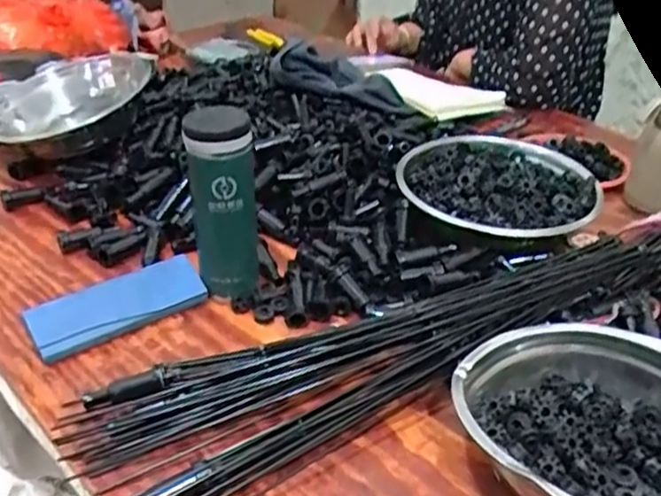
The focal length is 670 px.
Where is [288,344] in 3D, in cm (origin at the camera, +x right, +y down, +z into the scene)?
(-3.5, 8.0, 55.5)

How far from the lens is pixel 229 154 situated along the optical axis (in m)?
0.589

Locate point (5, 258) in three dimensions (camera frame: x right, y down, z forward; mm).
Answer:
(-364, 11, 756)

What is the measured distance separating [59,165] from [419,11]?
85.2 centimetres

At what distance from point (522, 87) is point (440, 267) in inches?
21.61

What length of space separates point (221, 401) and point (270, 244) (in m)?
0.268

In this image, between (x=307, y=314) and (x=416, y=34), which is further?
(x=416, y=34)

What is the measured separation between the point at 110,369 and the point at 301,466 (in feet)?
0.692

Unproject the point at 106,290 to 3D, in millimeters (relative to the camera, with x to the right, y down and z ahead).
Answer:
(-216, 41, 651)

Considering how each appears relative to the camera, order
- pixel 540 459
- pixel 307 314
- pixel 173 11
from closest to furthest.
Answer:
pixel 540 459, pixel 307 314, pixel 173 11

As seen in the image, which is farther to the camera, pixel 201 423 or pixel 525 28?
pixel 525 28

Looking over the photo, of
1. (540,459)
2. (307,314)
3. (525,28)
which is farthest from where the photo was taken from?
(525,28)

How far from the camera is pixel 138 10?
1286 mm

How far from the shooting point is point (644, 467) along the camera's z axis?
49.6 cm

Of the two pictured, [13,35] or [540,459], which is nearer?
[540,459]

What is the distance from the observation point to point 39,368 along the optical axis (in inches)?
23.99

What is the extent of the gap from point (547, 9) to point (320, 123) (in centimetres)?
47.4

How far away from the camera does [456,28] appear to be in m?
1.297

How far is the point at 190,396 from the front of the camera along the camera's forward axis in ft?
1.751

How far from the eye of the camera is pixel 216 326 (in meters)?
0.667

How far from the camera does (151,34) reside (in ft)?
4.114

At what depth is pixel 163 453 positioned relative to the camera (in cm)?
52.1

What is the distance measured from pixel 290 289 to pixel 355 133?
0.868ft
